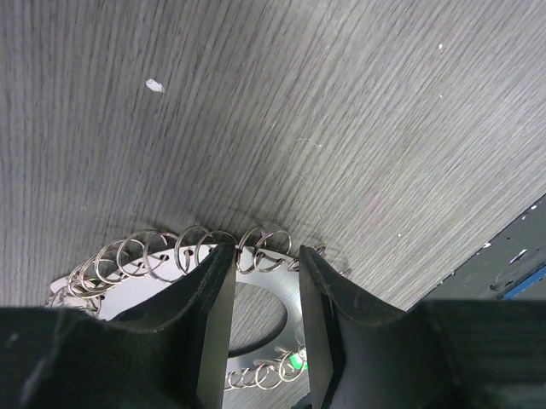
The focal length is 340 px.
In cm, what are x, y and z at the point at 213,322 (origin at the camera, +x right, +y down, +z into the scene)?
(-1.6, 3.1, 9.0)

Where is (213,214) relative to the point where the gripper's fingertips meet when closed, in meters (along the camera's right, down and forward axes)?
(-0.023, -0.015, -0.002)

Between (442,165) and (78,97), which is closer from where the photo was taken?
(78,97)

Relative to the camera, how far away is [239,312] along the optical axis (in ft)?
0.662

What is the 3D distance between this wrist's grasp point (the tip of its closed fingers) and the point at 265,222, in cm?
1.2

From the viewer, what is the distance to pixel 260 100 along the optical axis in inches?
4.58

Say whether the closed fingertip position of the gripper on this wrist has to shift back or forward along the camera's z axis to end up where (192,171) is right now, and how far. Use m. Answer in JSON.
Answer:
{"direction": "back", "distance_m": 0.018}

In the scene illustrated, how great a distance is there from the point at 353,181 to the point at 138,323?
119mm

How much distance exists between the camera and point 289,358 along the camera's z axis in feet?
0.794

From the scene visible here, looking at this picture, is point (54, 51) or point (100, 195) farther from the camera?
point (100, 195)

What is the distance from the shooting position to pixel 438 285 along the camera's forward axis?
215 mm

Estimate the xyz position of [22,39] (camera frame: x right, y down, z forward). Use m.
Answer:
(-0.071, -0.047, 0.094)

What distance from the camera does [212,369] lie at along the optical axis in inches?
3.46

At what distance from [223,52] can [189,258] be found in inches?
3.72

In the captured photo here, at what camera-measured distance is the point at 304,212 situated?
15.5 centimetres

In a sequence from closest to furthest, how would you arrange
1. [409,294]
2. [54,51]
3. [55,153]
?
[54,51], [55,153], [409,294]

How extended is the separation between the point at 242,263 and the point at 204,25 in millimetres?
107

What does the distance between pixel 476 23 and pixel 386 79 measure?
32 millimetres

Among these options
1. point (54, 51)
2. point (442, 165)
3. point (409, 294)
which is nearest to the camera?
point (54, 51)

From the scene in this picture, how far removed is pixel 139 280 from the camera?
0.538ft

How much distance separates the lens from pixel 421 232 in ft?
0.579

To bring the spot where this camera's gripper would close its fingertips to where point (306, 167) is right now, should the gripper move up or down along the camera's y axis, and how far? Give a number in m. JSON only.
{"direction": "up", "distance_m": 0.034}

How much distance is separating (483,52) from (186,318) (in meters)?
0.128

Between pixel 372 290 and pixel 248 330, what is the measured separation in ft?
0.272

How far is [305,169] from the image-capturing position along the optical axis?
0.139m

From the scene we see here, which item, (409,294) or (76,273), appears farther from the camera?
(409,294)

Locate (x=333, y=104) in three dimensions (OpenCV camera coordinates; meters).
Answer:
(0.022, -0.037, 0.121)
